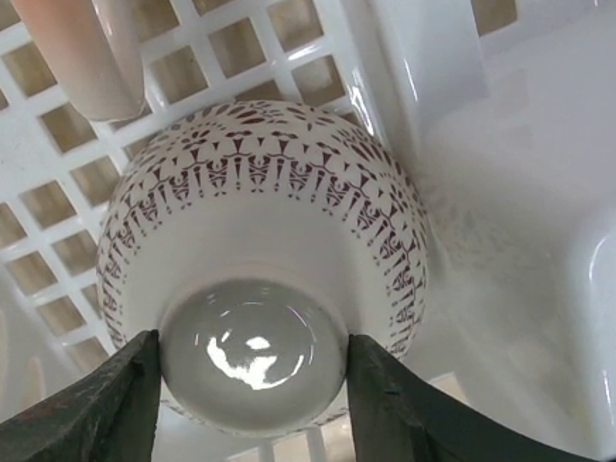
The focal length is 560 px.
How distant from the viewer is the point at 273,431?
0.464ft

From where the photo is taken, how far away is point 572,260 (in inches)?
4.30

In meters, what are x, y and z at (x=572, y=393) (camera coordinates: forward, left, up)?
(0.133, -0.063, -0.039)

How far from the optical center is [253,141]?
0.490 feet

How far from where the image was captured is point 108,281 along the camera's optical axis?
159 millimetres

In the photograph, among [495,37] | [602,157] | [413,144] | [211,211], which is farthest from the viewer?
[495,37]

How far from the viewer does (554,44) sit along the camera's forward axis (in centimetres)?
18.0

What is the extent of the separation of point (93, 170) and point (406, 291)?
0.11 m

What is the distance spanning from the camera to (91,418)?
0.09 meters

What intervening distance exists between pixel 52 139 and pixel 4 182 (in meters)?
0.02

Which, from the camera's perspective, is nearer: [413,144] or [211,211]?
[211,211]

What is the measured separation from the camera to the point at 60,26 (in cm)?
10.5

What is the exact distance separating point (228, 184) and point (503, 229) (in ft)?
0.22

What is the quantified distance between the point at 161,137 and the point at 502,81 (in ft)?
0.34

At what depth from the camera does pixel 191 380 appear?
5.38 inches

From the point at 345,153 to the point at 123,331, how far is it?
82 mm

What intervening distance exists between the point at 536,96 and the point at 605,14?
58mm

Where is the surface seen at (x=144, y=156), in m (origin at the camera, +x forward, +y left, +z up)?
(0.165, 0.049, 0.022)

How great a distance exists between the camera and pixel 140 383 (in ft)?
0.38

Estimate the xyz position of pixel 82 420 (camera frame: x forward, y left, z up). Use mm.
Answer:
(83, 35, -30)

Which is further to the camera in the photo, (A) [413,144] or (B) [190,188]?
(A) [413,144]

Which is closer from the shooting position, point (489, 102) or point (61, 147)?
point (489, 102)

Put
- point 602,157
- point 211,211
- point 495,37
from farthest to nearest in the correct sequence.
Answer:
point 495,37, point 211,211, point 602,157
